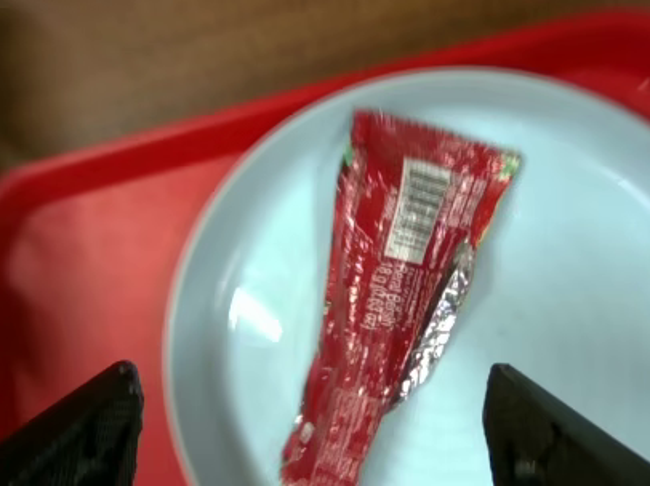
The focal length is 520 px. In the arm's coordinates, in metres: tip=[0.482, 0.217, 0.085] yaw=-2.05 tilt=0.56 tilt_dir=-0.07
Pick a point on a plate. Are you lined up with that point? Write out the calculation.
Plate: pixel (631, 302)
Where the gripper would land: (368, 324)
Error right in the image ≈ 0.079 m
Error up in the image ≈ 0.008 m
Image right, in the arm's axes = (cos(yaw), sin(yaw)) = (cos(-2.05), sin(-2.05)) = (-0.461, -0.887)
Image up, in the arm's axes = (-sin(yaw), cos(yaw)) = (0.887, -0.461)
Move = error right · image right + error up · image up = 0.079 · (-0.461, -0.887) + 0.008 · (0.887, -0.461) = (-0.029, -0.074) m
New position = tip + move = (0.482, 0.217) + (-0.029, -0.074) = (0.453, 0.143) m
Distance to move = √((-0.029)² + (-0.074)²) = 0.079 m
Lined up (within 0.02 m)? 0.079 ≥ 0.02, so no
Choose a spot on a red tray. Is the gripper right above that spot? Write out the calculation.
Red tray: pixel (80, 223)
Where the gripper would land: (368, 324)
Error right in the image ≈ -0.122 m
Error up in the image ≈ 0.033 m
Image right, in the arm's axes = (cos(yaw), sin(yaw)) = (cos(-2.05), sin(-2.05)) = (-0.461, -0.887)
Image up, in the arm's axes = (-sin(yaw), cos(yaw)) = (0.887, -0.461)
Move = error right · image right + error up · image up = -0.122 · (-0.461, -0.887) + 0.033 · (0.887, -0.461) = (0.086, 0.093) m
New position = tip + move = (0.482, 0.217) + (0.086, 0.093) = (0.568, 0.310) m
Distance to move = √(0.086² + 0.093²) = 0.127 m
Lined up (within 0.02 m)? 0.127 ≥ 0.02, so no
